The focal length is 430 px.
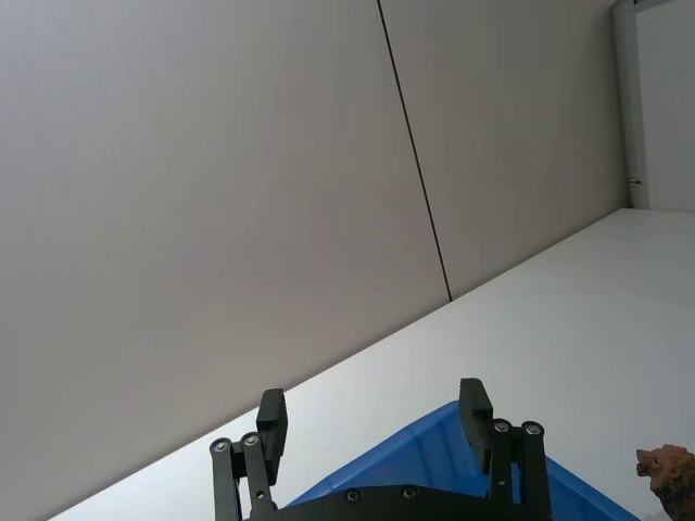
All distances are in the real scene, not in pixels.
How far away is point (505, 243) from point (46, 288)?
618 millimetres

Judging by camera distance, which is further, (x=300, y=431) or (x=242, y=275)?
(x=242, y=275)

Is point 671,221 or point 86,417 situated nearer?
point 86,417

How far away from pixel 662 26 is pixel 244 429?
81.9 centimetres

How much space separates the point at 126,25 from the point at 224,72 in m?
0.10

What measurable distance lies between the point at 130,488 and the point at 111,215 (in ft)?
0.94

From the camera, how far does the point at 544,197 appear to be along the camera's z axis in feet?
2.32

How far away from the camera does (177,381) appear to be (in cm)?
49.2

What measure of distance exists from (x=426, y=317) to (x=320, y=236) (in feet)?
0.68

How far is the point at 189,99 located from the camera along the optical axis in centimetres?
45.8

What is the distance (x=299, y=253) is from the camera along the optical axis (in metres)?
0.54

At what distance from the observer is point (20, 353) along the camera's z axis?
0.42m

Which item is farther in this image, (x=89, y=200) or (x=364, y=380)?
(x=364, y=380)

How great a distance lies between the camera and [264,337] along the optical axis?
0.53m

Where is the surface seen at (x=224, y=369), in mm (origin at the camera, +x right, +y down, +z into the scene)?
(-151, 140, 516)

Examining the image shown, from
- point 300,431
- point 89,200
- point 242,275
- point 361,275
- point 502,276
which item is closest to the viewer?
point 89,200

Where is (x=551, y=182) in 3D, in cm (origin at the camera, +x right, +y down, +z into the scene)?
(33.6, -11.8, 70.9)

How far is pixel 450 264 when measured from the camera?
0.65 metres

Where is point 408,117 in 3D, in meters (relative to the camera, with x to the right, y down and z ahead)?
(0.080, -0.184, 0.578)

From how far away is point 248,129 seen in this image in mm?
490

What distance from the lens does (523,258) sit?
714 millimetres

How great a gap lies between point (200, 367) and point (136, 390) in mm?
71

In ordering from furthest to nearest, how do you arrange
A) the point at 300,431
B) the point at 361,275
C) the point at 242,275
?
the point at 361,275, the point at 242,275, the point at 300,431
